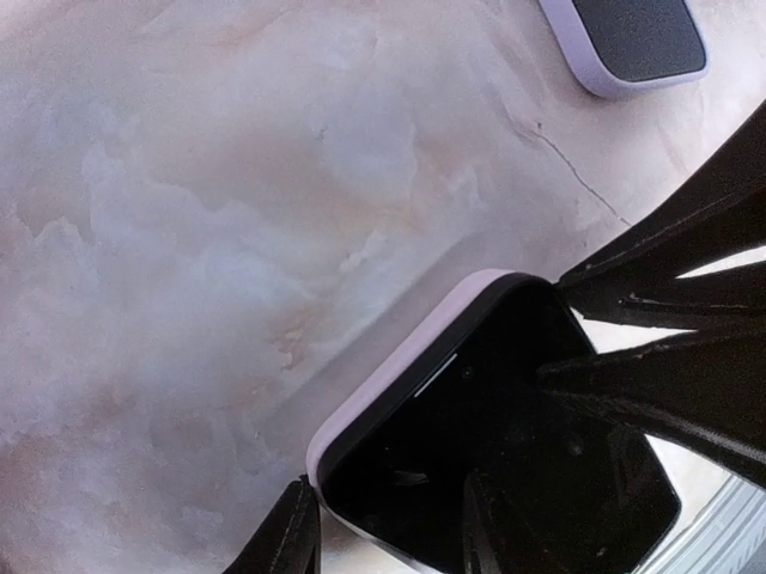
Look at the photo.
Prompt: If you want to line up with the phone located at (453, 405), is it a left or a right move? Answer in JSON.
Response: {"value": "right"}

